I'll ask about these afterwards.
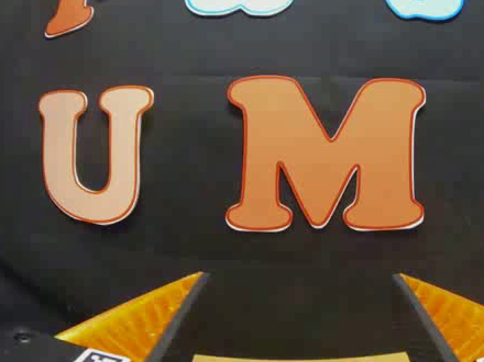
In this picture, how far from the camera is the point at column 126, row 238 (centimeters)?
The distance between the lens and the point at column 126, row 238 is 72.0 cm.
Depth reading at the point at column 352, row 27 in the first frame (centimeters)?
The camera sees the point at column 352, row 27 in the first frame at a depth of 61.7 cm.
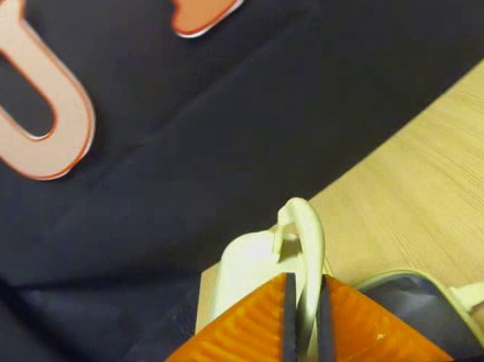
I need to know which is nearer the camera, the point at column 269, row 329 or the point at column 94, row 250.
Between the point at column 269, row 329 and the point at column 94, row 250, the one that comes first in depth is the point at column 269, row 329.
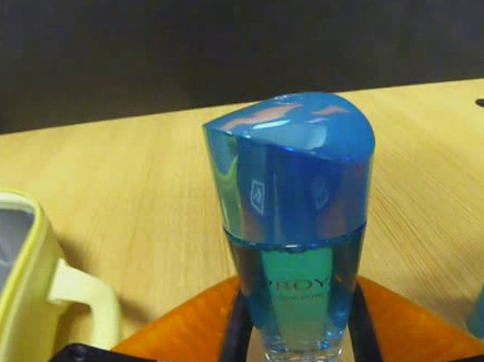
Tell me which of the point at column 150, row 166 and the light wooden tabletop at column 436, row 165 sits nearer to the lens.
Between the point at column 150, row 166 and the light wooden tabletop at column 436, row 165, the one that comes first in depth is the light wooden tabletop at column 436, row 165.
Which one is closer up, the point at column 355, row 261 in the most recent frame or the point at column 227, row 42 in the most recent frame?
Comparing the point at column 355, row 261 in the most recent frame and the point at column 227, row 42 in the most recent frame, the smaller distance from the camera belongs to the point at column 355, row 261 in the most recent frame.
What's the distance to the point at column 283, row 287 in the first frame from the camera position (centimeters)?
The scene depth at the point at column 283, row 287 in the first frame is 69.7 cm.
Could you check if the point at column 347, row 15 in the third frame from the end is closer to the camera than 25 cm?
No
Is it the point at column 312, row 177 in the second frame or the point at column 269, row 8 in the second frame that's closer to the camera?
Looking at the point at column 312, row 177 in the second frame and the point at column 269, row 8 in the second frame, the camera sits closer to the point at column 269, row 8 in the second frame.
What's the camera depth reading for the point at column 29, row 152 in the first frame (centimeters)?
The point at column 29, row 152 in the first frame is at a depth of 73.8 cm.
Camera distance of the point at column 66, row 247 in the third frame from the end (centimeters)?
The picture puts the point at column 66, row 247 in the third frame from the end at a depth of 74.7 cm.
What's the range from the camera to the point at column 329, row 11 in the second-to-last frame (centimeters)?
The distance between the lens and the point at column 329, row 11 in the second-to-last frame is 50.0 cm.
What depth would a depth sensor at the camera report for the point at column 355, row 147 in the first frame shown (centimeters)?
The scene depth at the point at column 355, row 147 in the first frame shown is 63.4 cm.
